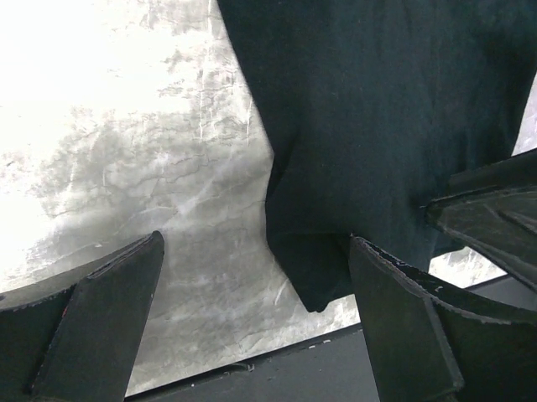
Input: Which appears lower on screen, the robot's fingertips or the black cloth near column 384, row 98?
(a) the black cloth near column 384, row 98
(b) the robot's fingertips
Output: b
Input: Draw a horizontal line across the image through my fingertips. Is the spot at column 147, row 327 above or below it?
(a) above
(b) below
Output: b
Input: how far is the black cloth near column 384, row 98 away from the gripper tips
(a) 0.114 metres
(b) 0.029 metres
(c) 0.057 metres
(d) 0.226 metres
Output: a
